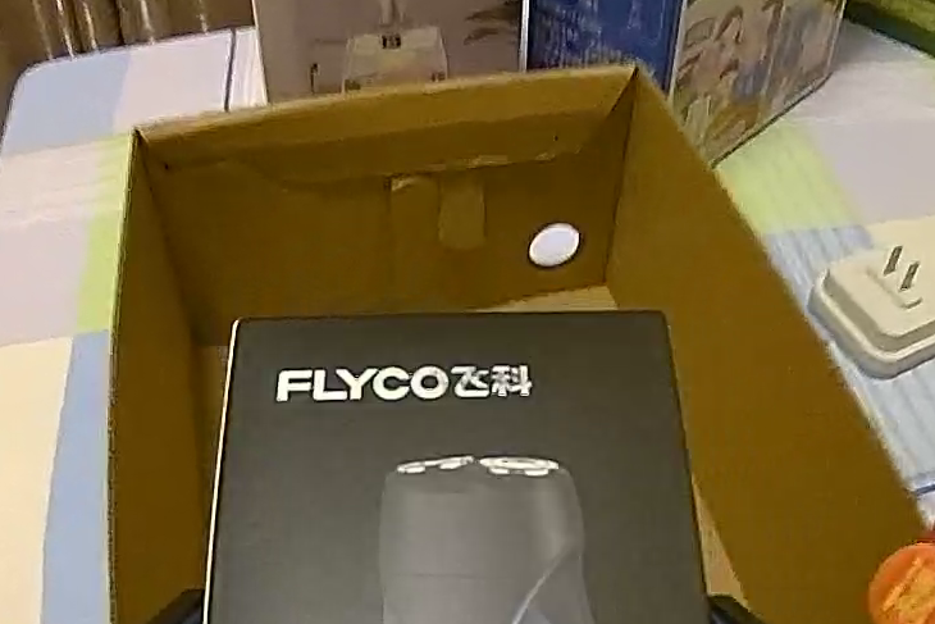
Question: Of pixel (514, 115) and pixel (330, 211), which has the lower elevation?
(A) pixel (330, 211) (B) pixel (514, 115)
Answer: A

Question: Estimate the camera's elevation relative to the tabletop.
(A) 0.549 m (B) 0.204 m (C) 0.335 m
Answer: C

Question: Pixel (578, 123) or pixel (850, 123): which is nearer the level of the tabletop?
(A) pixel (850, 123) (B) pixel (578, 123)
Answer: A

